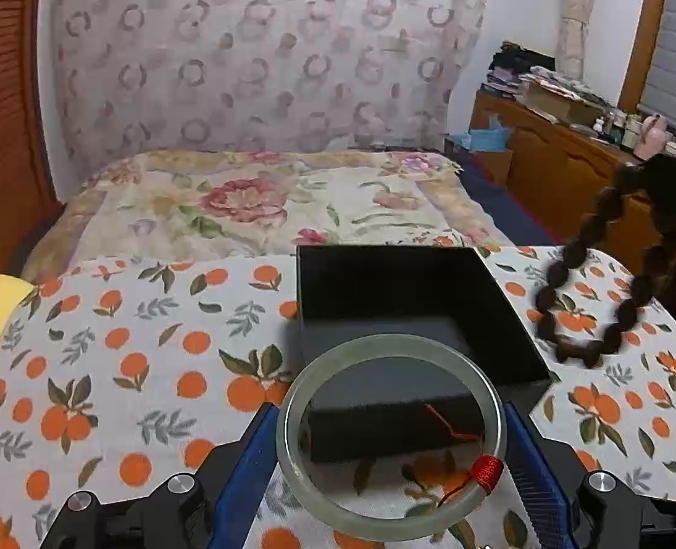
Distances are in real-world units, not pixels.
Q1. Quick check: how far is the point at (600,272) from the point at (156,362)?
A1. 46.0 cm

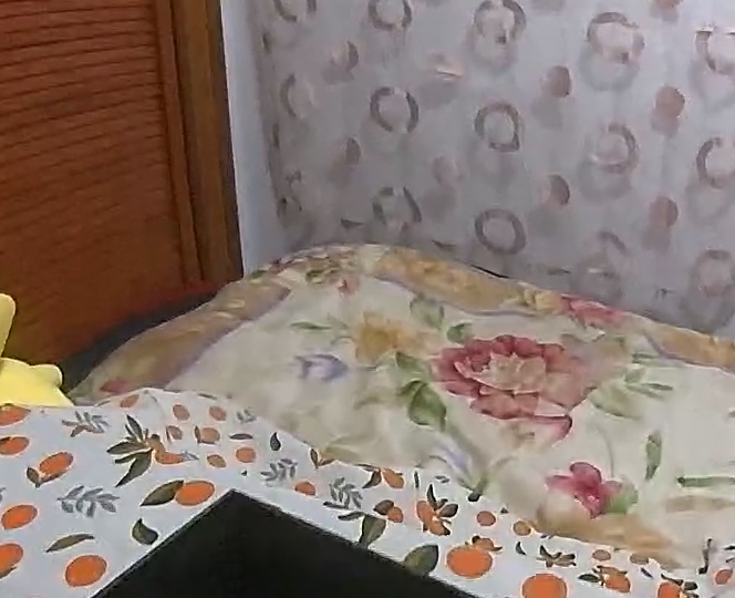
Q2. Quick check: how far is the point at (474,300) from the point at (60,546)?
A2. 110.0 cm

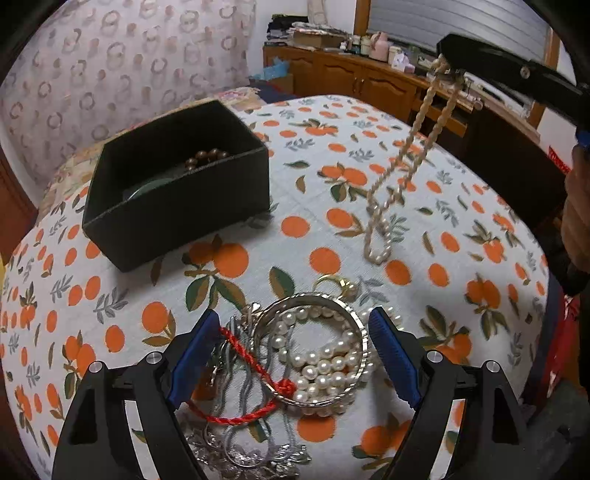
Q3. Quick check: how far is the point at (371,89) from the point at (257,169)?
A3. 143.5 cm

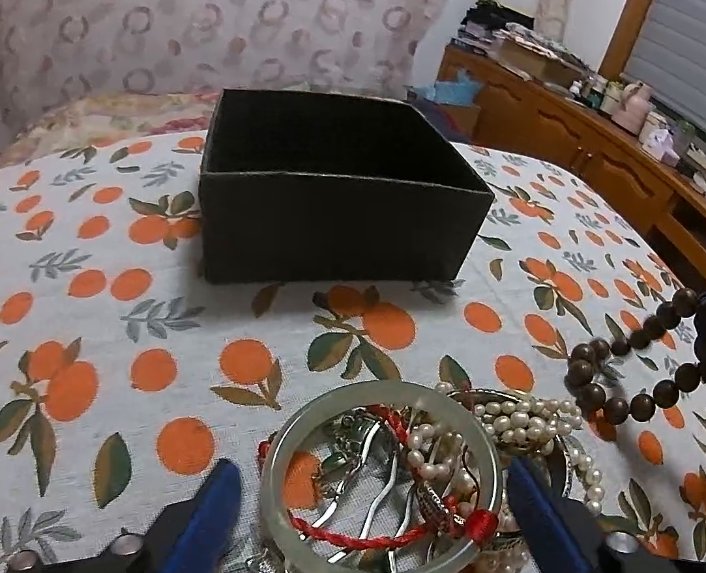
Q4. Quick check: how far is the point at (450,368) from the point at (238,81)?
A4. 207.4 cm

